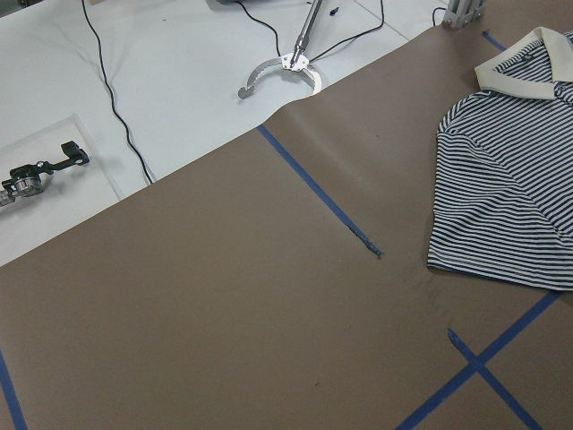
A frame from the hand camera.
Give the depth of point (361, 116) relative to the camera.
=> Roughly 23.4 in.
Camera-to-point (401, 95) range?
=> Its depth is about 24.2 in.
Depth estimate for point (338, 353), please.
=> The depth is 17.1 in.
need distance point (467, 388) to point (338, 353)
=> Best guess: 5.1 in.
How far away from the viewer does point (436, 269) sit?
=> Around 18.8 in.
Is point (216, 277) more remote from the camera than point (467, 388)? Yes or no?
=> yes
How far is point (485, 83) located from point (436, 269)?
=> roughly 12.1 in
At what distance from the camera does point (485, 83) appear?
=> It's about 23.8 in away.
